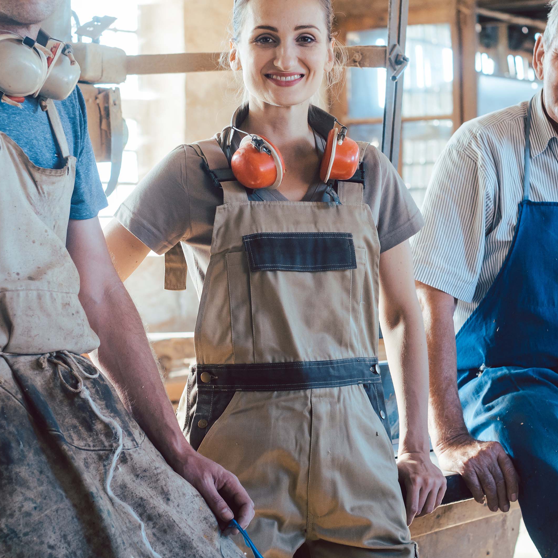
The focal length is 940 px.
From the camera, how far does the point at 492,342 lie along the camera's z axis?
239 centimetres

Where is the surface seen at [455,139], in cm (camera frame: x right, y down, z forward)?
(47, -37, 248)

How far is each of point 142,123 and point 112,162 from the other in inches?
178

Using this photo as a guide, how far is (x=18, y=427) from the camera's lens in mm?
1446

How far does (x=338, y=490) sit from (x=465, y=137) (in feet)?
3.40

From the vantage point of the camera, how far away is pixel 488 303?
7.90 ft

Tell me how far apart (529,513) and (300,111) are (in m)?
1.05

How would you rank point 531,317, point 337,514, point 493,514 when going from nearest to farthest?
point 337,514
point 531,317
point 493,514

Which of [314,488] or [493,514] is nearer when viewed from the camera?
[314,488]

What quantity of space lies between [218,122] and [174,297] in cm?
139

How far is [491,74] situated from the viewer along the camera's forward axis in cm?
708

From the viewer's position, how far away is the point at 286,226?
1961 mm

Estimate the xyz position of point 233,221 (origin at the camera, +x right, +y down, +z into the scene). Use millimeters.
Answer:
(-94, -119, 1952)

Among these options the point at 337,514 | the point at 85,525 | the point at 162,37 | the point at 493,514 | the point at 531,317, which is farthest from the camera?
the point at 162,37

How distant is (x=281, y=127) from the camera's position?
2.10 metres

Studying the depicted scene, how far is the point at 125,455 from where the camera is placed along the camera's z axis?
1.56 m

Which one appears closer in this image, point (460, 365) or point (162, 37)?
point (460, 365)

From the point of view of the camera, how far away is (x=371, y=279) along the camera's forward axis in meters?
2.02

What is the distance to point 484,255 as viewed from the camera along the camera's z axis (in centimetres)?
242

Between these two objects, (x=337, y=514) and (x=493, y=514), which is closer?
(x=337, y=514)

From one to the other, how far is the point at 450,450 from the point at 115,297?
36.6 inches

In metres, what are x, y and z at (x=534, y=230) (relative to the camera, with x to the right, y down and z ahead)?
(0.65, -0.12, 2.38)

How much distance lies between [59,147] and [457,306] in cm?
122
